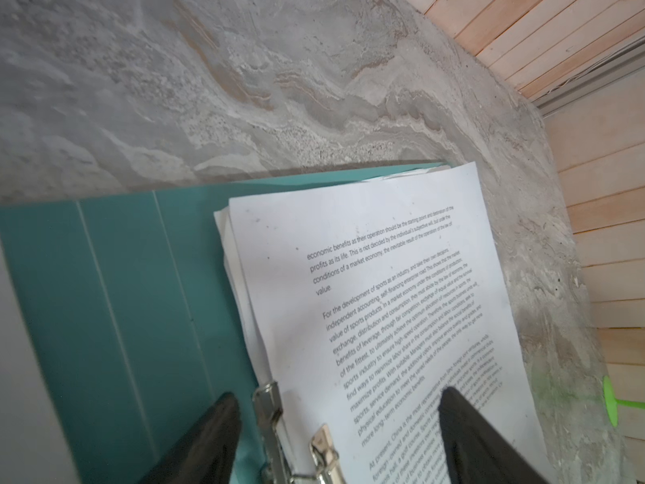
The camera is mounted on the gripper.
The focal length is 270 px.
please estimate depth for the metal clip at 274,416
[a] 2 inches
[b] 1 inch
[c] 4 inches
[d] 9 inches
c
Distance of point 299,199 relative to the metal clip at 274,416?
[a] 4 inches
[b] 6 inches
a
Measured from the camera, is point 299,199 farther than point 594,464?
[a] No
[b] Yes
a
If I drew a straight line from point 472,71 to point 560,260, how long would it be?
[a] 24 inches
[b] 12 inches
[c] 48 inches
b
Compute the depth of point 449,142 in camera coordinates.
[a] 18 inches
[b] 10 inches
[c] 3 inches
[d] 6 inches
b
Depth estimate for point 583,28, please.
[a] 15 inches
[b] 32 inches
a
